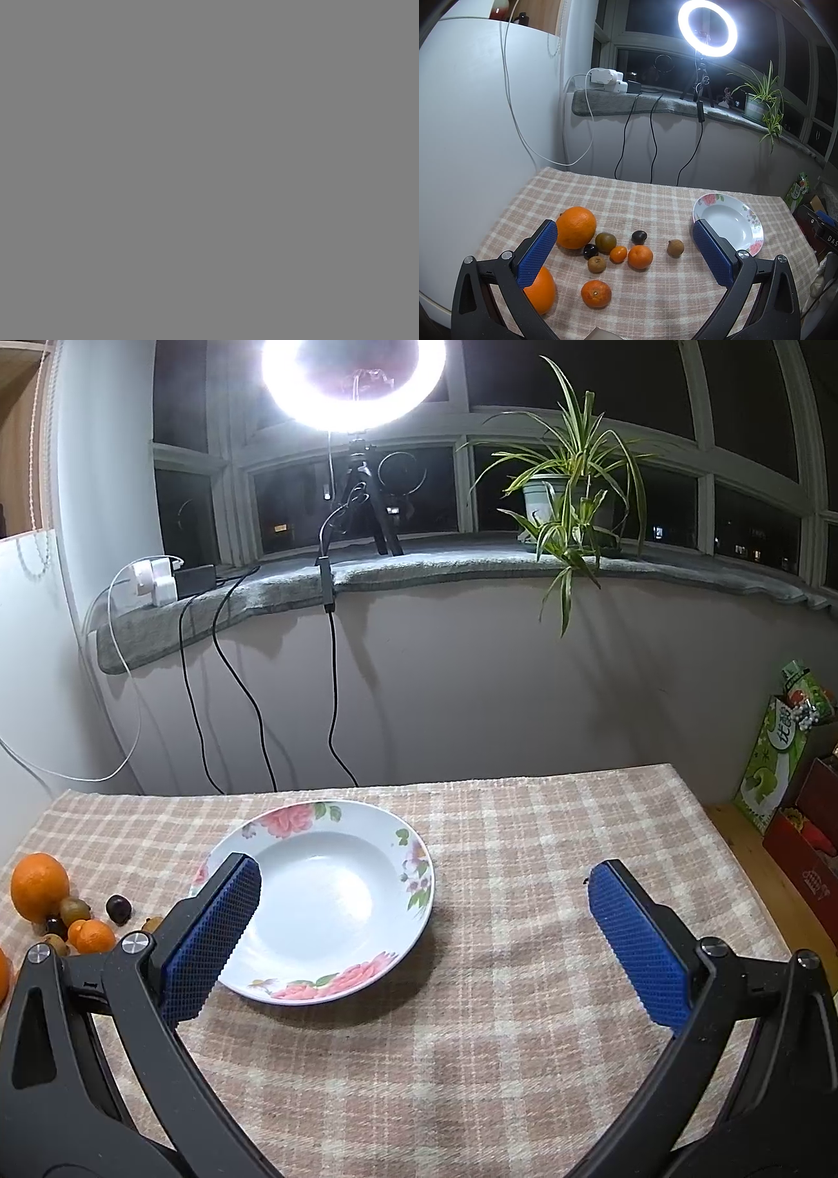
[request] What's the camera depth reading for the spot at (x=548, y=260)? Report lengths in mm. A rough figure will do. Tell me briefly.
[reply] 205 mm or so.
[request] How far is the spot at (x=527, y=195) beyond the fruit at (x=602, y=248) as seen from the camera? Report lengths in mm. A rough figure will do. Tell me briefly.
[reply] Just about 88 mm.
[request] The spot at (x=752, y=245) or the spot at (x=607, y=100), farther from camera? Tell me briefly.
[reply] My answer is the spot at (x=607, y=100).
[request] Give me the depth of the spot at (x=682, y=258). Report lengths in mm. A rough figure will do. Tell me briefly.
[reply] 232 mm or so.
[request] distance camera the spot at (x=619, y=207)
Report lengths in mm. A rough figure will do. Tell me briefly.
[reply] The depth is 323 mm.
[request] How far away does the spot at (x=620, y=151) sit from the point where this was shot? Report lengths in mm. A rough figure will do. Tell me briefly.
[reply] Looks like 563 mm.
